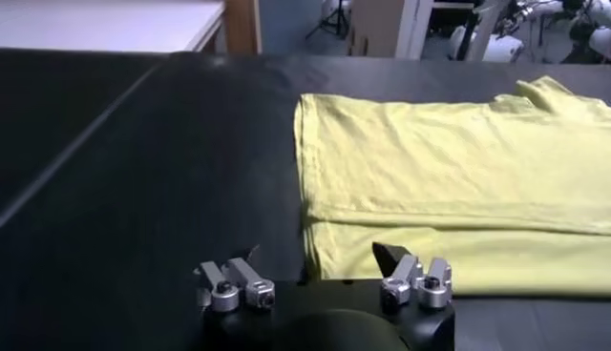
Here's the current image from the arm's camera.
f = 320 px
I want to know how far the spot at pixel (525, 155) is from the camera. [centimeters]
Estimated at 40.3 centimeters.
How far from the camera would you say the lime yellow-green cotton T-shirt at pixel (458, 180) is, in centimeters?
Around 36.3 centimeters.
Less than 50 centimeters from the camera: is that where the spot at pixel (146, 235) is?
Yes.
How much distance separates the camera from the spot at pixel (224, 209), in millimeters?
Estimated at 319 millimeters.
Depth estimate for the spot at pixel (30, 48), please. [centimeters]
It's about 63.6 centimeters away.
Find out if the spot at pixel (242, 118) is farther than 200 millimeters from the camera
Yes.
